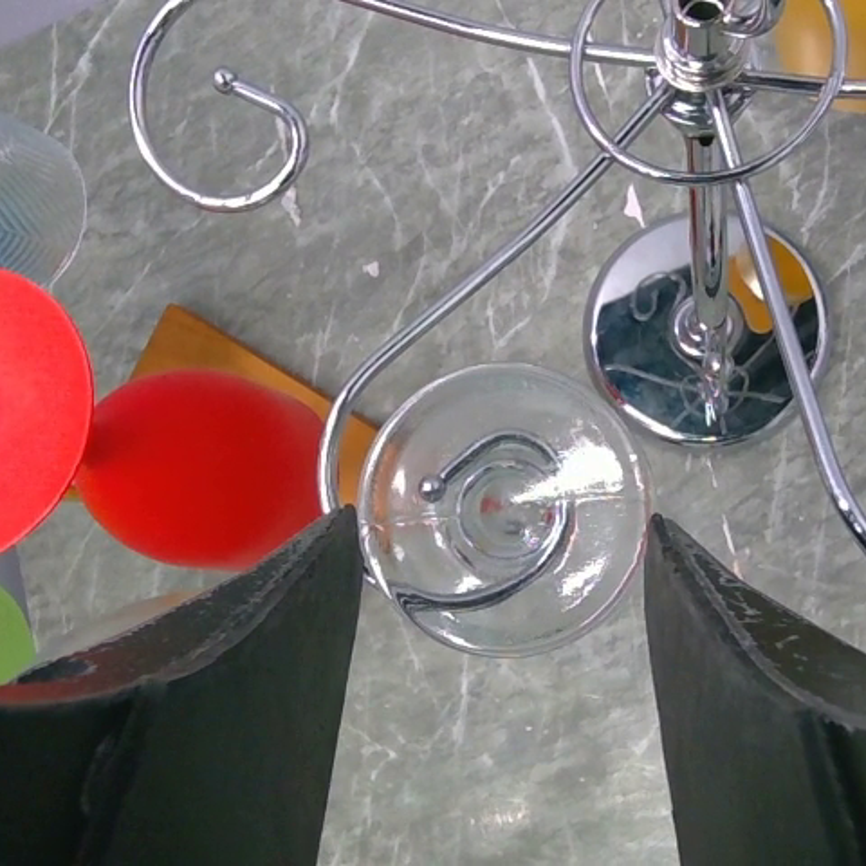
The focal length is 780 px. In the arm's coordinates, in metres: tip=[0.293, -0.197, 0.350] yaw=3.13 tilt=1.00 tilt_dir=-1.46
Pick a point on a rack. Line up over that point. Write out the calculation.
Rack: at (666, 323)
Going straight down, the gripper lands at: (511, 529)
Error right in the image ≈ 0.025 m
Error up in the image ≈ 0.116 m
Image right, in the arm's axes = (cos(yaw), sin(yaw)) = (cos(3.13), sin(3.13)) = (-1.000, 0.012)
Image up, in the arm's axes = (-sin(yaw), cos(yaw)) = (-0.012, -1.000)
Move = error right × image right + error up × image up = 0.025 × (-1.000, 0.012) + 0.116 × (-0.012, -1.000) = (-0.026, -0.116) m
New position = tip + move = (0.293, -0.197) + (-0.026, -0.116) = (0.267, -0.313) m
Length of the move = √((-0.026)² + (-0.116)²) = 0.119 m
Lined up before moving (within 0.02 m)? 0.119 ≥ 0.02, so no
